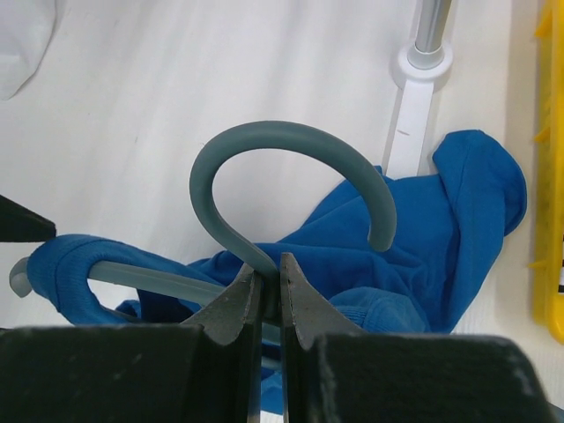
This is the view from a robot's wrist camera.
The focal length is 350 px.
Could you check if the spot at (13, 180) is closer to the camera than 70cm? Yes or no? Yes.
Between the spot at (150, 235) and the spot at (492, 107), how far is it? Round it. 39cm.
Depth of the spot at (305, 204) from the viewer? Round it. 36cm.
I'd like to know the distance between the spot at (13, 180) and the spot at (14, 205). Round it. 35cm.
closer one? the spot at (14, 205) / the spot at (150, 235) The spot at (14, 205).
